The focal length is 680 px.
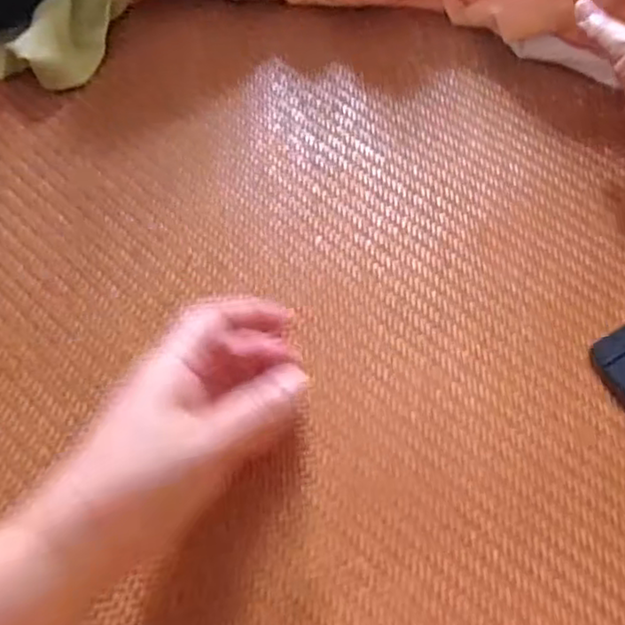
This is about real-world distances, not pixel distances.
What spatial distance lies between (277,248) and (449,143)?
13.7 centimetres

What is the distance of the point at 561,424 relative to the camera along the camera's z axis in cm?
35.0

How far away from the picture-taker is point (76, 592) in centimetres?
25.6

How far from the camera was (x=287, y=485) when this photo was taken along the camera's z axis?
352 millimetres

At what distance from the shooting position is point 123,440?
0.273 m

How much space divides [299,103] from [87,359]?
0.693 ft

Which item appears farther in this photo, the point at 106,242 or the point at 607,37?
the point at 106,242

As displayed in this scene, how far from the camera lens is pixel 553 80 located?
452mm

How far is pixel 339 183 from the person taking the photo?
427 mm

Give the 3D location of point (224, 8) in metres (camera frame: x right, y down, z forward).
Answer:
(-0.066, -0.233, 0.509)

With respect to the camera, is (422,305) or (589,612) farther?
(422,305)

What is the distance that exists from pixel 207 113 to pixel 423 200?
0.528 ft

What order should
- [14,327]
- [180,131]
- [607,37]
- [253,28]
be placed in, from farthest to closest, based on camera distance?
[253,28] → [180,131] → [14,327] → [607,37]

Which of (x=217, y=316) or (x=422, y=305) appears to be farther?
(x=422, y=305)

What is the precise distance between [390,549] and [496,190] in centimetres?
22.1

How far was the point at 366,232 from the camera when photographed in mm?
409

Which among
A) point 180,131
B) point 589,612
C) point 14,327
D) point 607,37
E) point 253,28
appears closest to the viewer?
point 589,612

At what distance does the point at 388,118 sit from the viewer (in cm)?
45.0

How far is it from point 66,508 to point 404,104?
32.5 centimetres

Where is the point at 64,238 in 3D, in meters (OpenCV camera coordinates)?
(-0.145, -0.046, 0.426)

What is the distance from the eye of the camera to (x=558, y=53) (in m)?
0.449

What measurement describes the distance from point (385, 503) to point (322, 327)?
0.100 metres

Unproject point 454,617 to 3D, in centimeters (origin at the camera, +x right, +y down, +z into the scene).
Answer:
(6.7, 13.8, 32.0)
